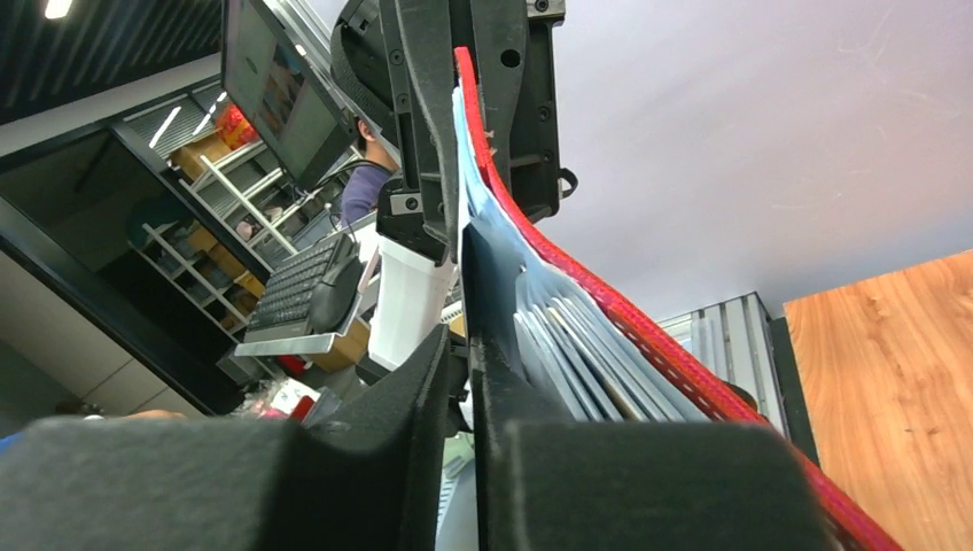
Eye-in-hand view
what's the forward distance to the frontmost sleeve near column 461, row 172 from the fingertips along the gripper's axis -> 0.019 m
